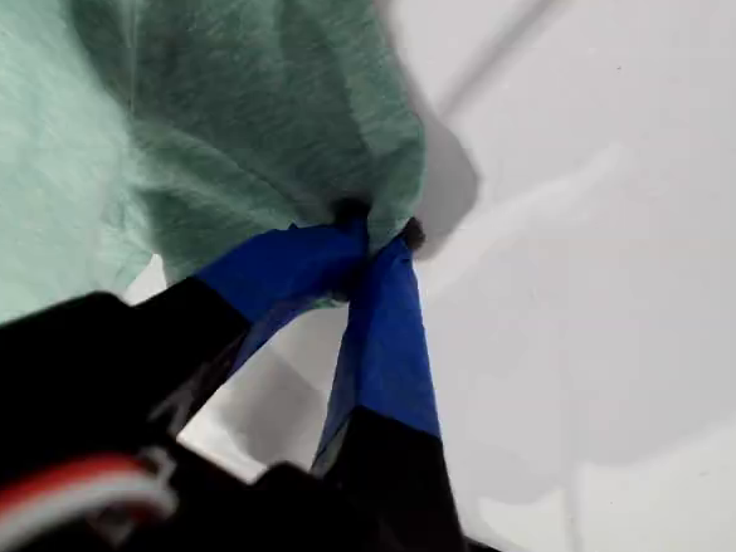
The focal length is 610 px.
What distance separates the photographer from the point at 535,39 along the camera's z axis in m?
0.126

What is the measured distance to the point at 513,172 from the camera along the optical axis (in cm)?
14.3

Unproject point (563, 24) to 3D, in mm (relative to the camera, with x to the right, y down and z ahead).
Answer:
(39, -50, 123)

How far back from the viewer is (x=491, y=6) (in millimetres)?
124

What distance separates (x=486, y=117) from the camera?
5.42 inches

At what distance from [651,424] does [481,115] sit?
4.32 inches

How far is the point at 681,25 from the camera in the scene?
0.119 m

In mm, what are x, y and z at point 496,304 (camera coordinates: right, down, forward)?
(35, 8, 168)

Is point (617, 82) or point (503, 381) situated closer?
point (617, 82)

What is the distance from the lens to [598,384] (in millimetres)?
179

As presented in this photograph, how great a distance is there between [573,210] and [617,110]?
2.5 cm

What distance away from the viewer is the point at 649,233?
0.147 meters

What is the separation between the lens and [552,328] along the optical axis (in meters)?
0.169

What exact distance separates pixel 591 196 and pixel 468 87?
0.038 metres

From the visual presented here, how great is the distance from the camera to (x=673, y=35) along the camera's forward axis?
12.1 cm

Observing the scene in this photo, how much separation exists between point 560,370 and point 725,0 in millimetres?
101

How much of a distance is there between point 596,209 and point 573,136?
0.019 metres

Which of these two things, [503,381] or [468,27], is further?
[503,381]

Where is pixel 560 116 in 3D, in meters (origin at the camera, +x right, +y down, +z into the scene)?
(0.042, -0.035, 0.134)
